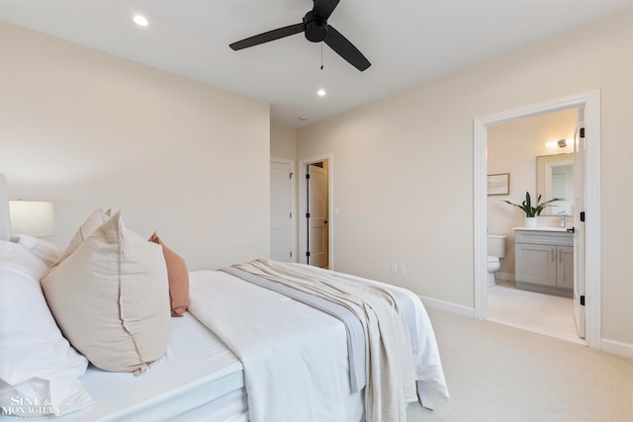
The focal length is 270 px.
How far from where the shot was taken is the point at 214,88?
3.33 meters

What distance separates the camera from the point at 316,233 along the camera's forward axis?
209 inches

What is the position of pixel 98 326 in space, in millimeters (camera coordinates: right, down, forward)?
(-695, 369, 851)

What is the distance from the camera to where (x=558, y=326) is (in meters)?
2.60

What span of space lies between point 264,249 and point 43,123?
2550 millimetres

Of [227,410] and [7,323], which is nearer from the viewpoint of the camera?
[7,323]

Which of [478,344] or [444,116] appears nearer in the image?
[478,344]

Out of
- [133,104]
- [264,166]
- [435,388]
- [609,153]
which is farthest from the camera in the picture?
[264,166]

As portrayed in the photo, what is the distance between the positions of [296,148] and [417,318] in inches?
160

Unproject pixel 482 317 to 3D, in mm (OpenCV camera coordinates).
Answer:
(1725, 1113, 2781)

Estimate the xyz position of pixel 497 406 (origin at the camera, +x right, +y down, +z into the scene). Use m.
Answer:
(1.06, 1.15, 1.57)

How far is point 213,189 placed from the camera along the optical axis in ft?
10.9

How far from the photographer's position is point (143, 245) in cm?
98

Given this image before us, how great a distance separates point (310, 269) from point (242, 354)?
3.99ft

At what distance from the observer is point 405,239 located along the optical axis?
3.45 m

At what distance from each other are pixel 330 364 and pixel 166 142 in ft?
9.53

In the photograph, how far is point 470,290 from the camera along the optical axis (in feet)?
9.45

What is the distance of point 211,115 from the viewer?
10.8 ft

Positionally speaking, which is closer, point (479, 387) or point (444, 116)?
point (479, 387)

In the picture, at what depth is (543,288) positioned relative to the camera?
3668 mm

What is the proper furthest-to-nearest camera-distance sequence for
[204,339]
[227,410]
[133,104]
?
[133,104], [204,339], [227,410]

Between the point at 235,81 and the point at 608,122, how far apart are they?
11.7 ft

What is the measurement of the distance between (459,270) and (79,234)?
3.25 meters
